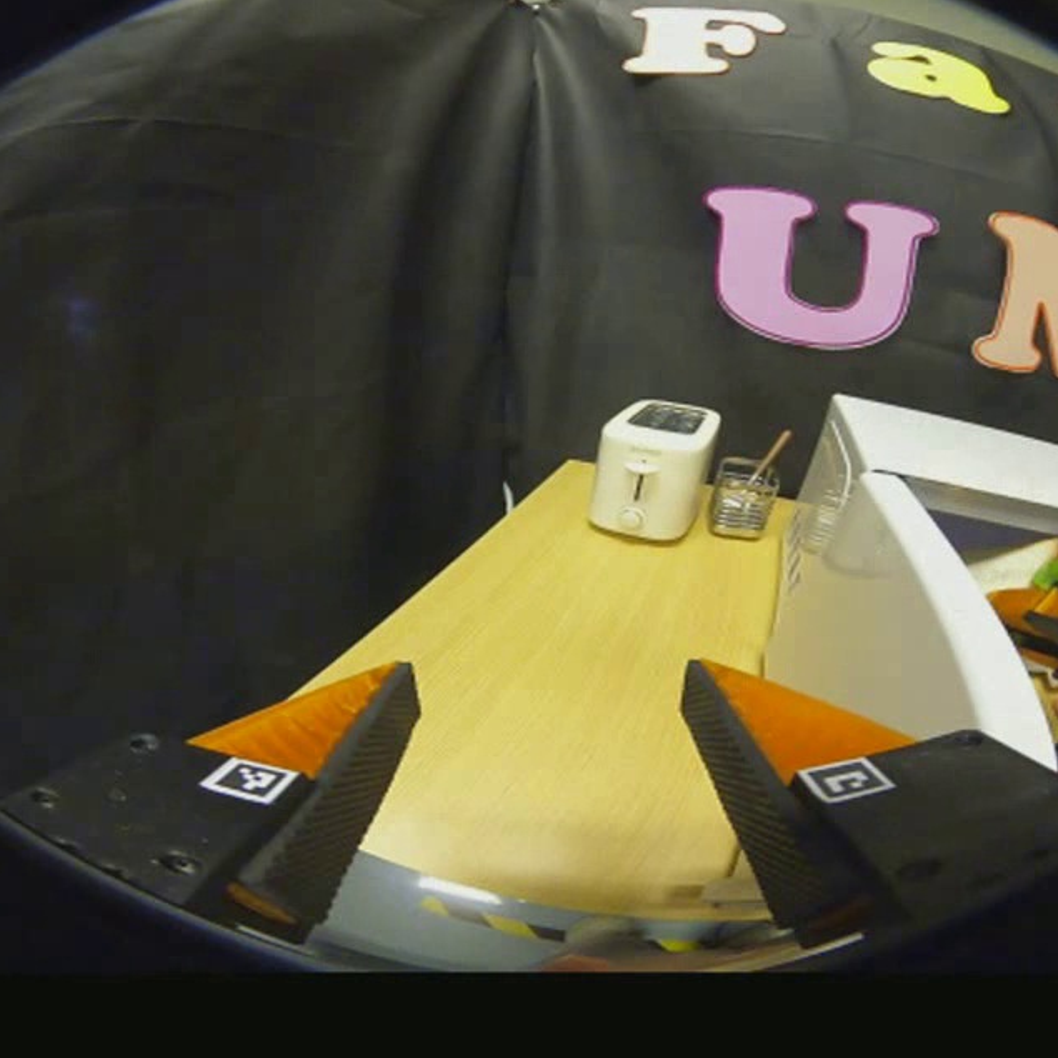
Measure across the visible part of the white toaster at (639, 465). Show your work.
Actual size ≈ 12.8 cm
Edge pixels: (597, 456), (706, 480)
Size in the image = √((706 - 597)² + (480 - 456)²) = 112 px
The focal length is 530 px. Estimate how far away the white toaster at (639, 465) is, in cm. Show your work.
Depth = focal length · actual size / size in the image = 530 · 12.8 / 112 = 60.6 cm
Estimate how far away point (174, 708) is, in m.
0.41
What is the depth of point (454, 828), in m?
0.26
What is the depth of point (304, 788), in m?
0.07
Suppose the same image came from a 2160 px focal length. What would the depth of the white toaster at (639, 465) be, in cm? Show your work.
Depth = focal length · actual size / size in the image = 2160 · 12.8 / 112 = 246.9 cm
